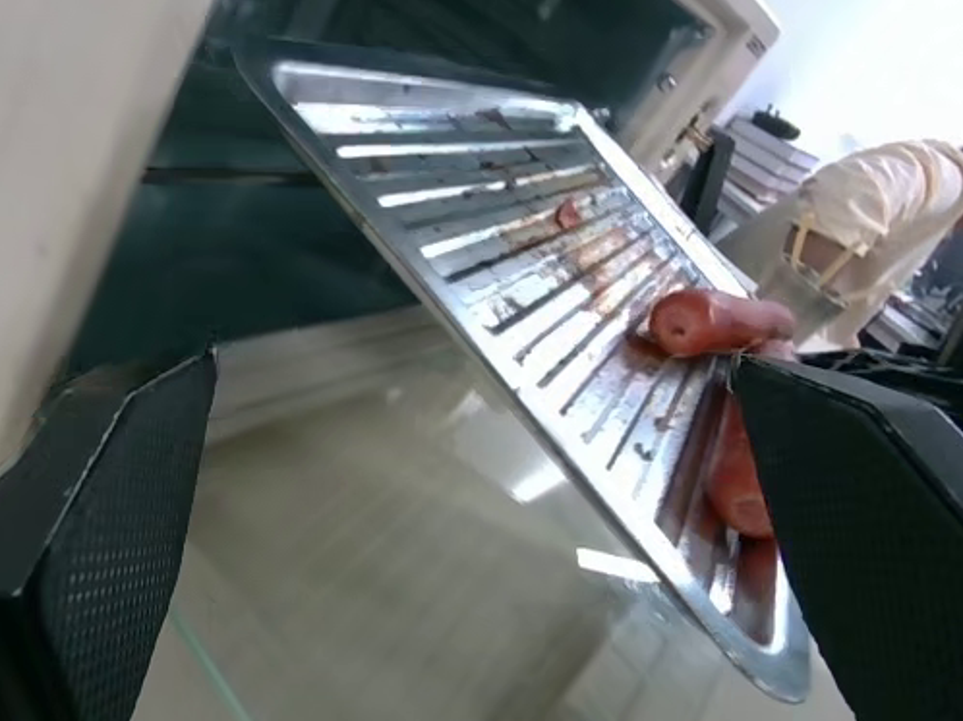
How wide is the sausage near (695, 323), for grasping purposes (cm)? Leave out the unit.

2

